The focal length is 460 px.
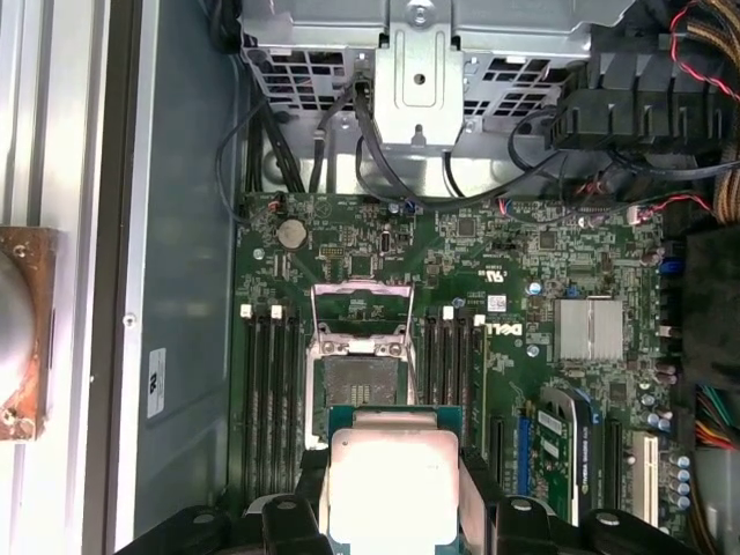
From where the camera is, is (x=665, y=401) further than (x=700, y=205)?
Yes

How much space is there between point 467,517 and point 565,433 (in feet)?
0.482

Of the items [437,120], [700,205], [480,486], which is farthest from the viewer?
[700,205]

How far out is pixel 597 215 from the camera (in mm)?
324

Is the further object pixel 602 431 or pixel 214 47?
pixel 602 431

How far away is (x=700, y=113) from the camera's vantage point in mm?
256

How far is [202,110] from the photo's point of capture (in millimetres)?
251

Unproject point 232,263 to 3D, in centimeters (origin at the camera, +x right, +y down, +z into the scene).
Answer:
(-9.4, -1.3, 32.1)

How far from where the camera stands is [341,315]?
1.057ft

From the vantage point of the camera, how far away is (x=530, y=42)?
0.250 metres

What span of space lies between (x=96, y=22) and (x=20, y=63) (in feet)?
0.219

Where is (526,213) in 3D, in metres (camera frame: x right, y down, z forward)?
(0.113, -0.049, 0.327)

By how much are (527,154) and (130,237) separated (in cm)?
28.1

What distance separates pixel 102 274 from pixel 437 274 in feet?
0.698

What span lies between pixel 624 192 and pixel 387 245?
0.178 metres

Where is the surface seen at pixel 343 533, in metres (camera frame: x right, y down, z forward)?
(-0.008, 0.083, 0.150)

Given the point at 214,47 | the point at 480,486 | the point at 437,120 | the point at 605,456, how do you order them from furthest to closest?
the point at 605,456
the point at 214,47
the point at 437,120
the point at 480,486

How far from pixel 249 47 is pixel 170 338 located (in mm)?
163

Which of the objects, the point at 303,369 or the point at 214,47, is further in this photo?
the point at 303,369

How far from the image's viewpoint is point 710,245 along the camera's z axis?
0.919ft

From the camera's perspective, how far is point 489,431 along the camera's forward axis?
318 millimetres

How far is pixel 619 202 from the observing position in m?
0.327

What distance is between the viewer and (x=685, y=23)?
0.244 metres
